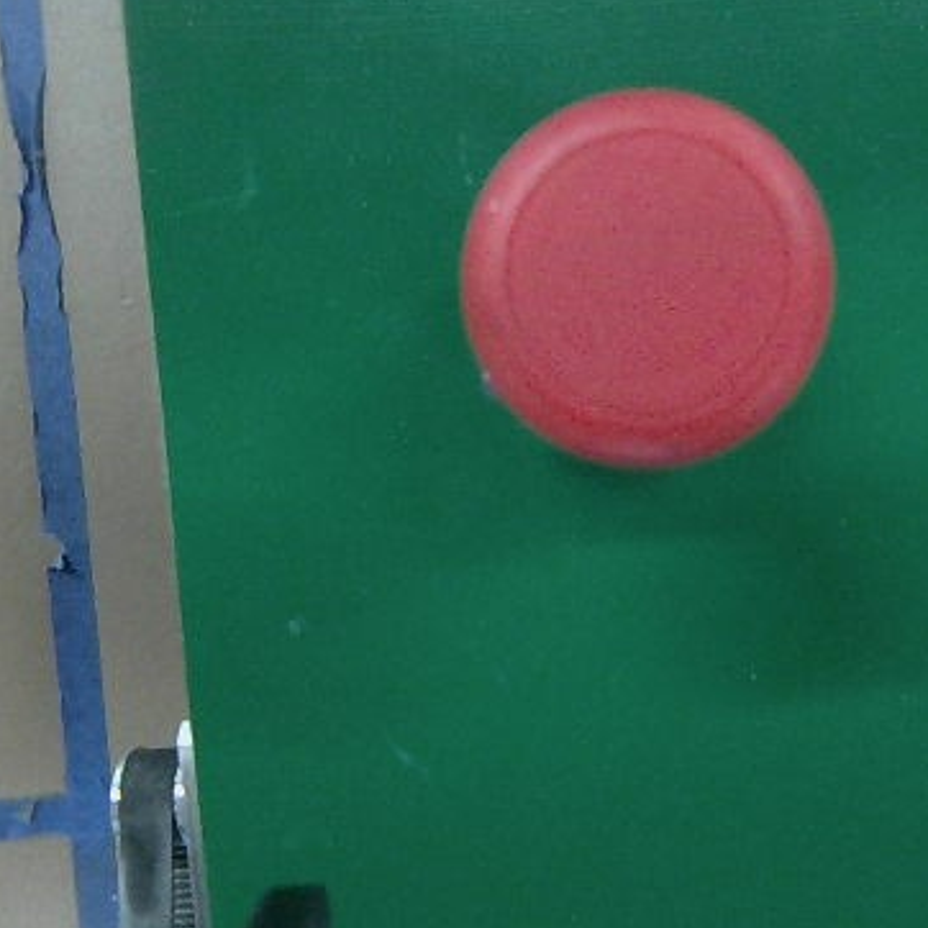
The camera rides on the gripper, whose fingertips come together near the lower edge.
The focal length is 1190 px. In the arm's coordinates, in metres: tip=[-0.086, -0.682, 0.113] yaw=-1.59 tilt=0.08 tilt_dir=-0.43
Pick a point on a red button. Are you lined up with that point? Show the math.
Red button: at (647, 260)
Spot straight below the gripper: (662, 814)
Error right in the picture ≈ -0.002 m
Error up in the picture ≈ 0.087 m
Picture right, in the arm's axes = (cos(yaw), sin(yaw)) = (cos(-1.59), sin(-1.59)) = (-0.019, -1.000)
Picture up, in the arm's axes = (-sin(yaw), cos(yaw)) = (1.000, -0.019)
Move = error right · picture right + error up · picture up = -0.002 · (-0.019, -1.000) + 0.087 · (1.000, -0.019) = (0.087, 0.000) m
Target = tip + move = (-0.086, -0.682) + (0.087, 0.000) = (0.001, -0.682) m
Distance to move = √(0.087² + 0.000²) = 0.087 m
Lined up (within 0.02 m)? 0.087 ≥ 0.02, so no
